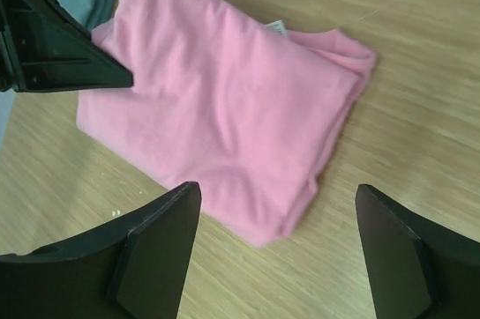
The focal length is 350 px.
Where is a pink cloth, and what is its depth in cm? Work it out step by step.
Pixel: (236, 107)
Edge pixels: (104, 50), (329, 153)
Size in the image = √((329 − 104)² + (153 − 50)²) = 247 px
Real size ≈ 21.6 cm
Depth = focal length × real size ÷ size in the image = 350 × 21.6 ÷ 247 = 30.6 cm
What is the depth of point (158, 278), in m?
0.102
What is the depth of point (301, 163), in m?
0.312
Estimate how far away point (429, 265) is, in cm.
7.7
